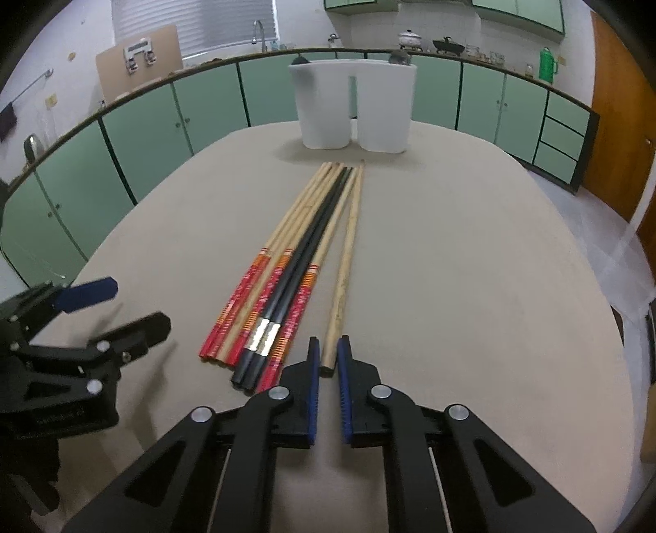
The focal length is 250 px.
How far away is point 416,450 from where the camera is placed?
5.0 centimetres

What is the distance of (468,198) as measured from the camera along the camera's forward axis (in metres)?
0.212

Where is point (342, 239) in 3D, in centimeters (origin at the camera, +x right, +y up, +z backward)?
(1.1, 2.9, -18.0)

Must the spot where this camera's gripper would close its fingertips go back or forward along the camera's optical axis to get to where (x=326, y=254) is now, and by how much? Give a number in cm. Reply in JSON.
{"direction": "forward", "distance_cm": 4.2}

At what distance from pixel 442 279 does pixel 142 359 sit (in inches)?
7.93

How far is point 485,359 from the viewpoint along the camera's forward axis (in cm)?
11.2

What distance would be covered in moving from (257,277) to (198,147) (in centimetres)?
149.7

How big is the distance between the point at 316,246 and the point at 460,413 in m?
0.139

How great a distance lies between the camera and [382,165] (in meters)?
0.260

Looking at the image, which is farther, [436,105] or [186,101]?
[436,105]

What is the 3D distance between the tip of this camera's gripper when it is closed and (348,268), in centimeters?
5.5

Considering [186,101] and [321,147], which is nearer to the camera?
[321,147]

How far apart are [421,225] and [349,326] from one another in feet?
0.345

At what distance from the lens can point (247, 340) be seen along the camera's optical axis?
12.9cm

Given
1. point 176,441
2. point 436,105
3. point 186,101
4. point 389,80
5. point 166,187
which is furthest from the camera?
point 436,105

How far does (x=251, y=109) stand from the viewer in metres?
1.306

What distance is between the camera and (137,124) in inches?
32.90

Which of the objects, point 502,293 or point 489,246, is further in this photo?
point 489,246

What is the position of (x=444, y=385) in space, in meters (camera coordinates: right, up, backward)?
(0.057, -0.052, -0.107)

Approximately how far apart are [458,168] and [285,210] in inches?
8.44

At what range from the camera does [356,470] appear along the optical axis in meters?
0.085

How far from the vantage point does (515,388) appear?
0.320 ft

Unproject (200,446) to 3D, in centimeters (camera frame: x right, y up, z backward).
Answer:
(-3.4, -4.4, -5.0)

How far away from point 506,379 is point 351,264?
4.70 inches

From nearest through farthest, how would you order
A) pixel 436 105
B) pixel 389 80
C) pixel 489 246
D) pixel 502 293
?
1. pixel 502 293
2. pixel 489 246
3. pixel 389 80
4. pixel 436 105

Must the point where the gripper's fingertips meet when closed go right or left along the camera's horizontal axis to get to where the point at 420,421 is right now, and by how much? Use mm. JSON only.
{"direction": "right", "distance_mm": 26}

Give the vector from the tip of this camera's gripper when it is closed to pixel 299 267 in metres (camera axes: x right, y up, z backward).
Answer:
(-0.020, 0.044, -0.032)
